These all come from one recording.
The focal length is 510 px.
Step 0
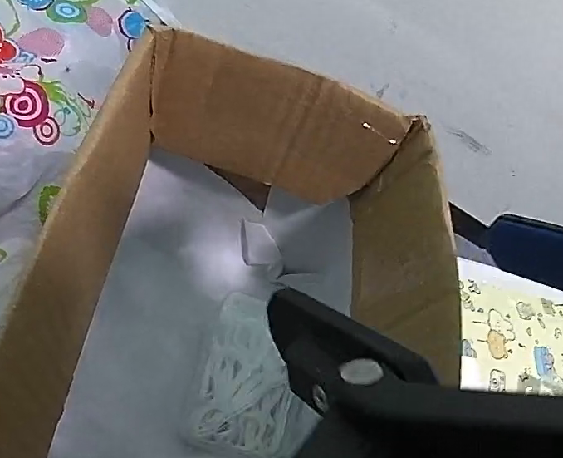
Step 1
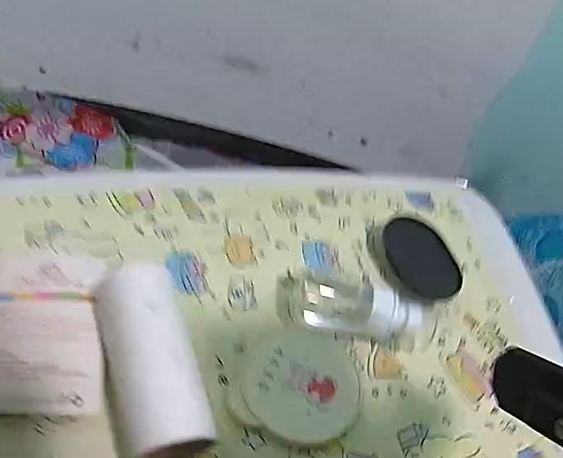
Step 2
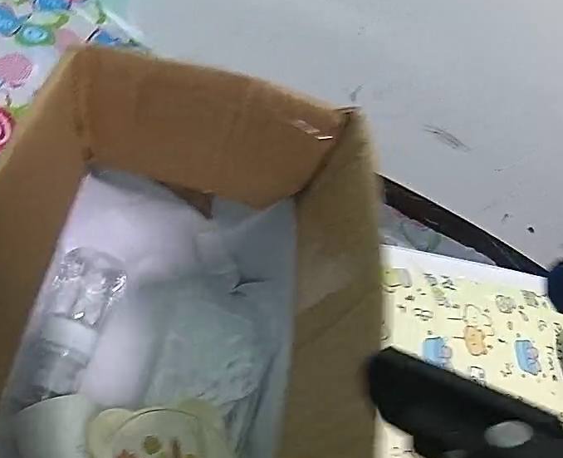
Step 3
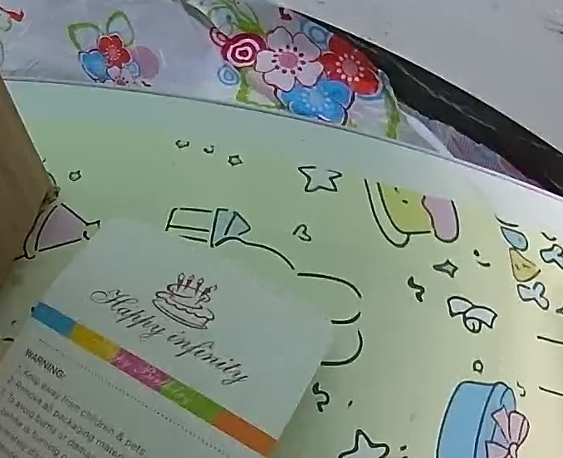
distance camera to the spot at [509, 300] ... 14.2 cm.
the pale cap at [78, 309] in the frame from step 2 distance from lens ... 25.9 cm.
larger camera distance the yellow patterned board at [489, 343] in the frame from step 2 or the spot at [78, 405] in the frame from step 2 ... The yellow patterned board at [489, 343] in the frame from step 2.
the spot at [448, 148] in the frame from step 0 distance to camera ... 64.4 cm.
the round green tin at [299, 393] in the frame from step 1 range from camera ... 29.2 cm.
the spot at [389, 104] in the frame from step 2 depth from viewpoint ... 61.5 cm.
